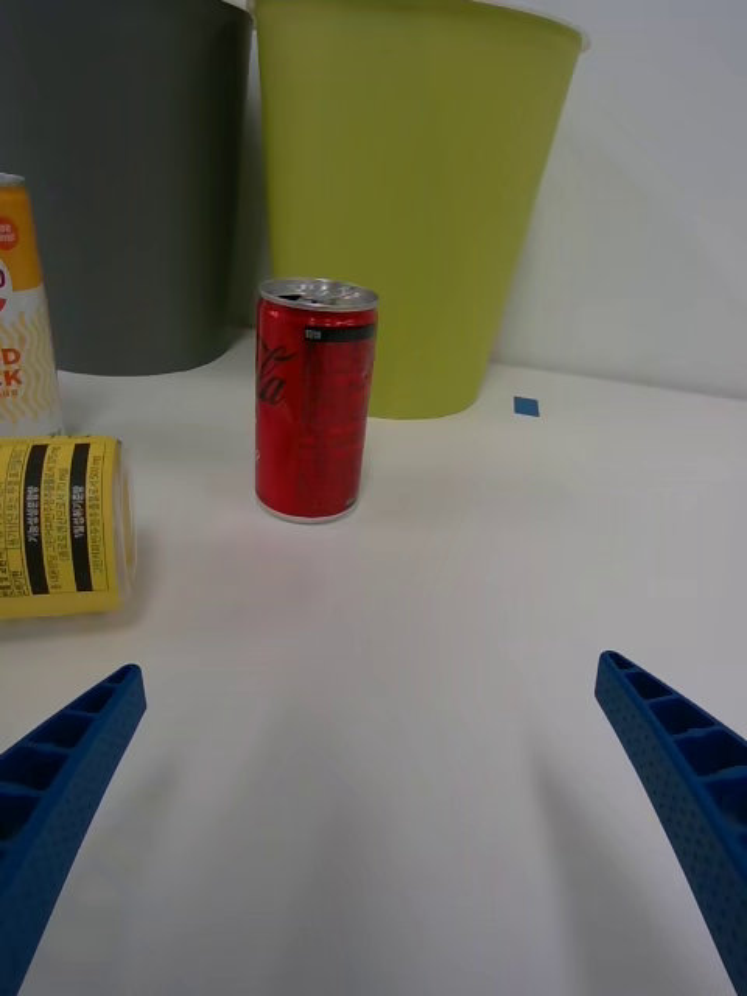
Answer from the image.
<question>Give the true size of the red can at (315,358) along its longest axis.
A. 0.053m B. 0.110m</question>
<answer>B. 0.110m</answer>
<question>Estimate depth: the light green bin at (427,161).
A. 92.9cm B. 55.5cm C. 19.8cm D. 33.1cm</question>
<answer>D. 33.1cm</answer>
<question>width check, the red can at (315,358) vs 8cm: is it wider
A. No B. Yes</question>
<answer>A. No</answer>
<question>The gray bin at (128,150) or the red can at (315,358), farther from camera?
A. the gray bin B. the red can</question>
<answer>A. the gray bin</answer>
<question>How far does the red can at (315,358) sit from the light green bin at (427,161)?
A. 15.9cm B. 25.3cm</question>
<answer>A. 15.9cm</answer>
